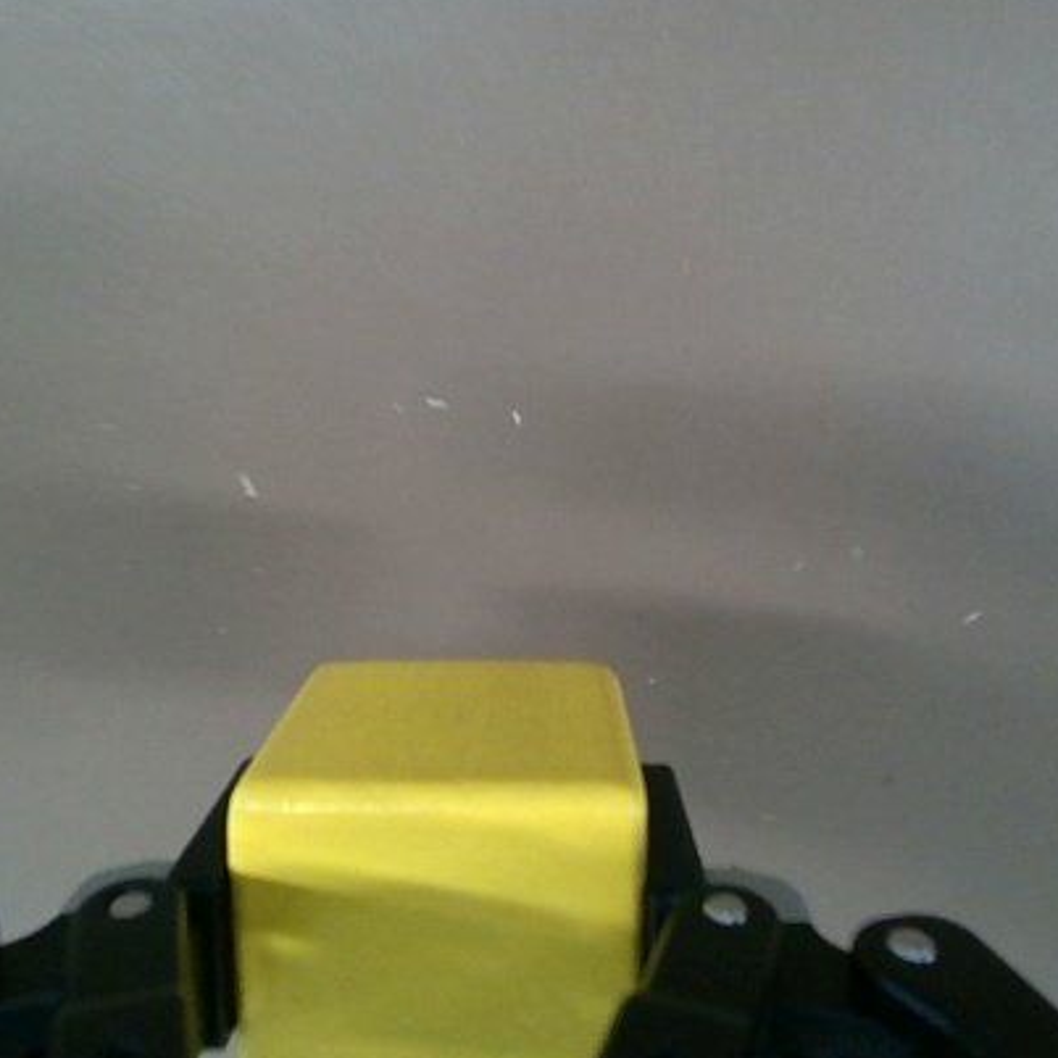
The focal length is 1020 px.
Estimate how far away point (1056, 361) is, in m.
0.25
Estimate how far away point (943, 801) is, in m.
0.29
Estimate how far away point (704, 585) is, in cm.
27.3
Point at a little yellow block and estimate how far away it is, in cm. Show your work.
Pixel: (438, 827)
Endpoints: (230, 868), (643, 868)
Size in pixels = 643 - 230 = 413 px
True size ≈ 5.1 cm
Depth = focal length * true size / size in pixels = 1020 * 5.1 / 413 = 12.6 cm
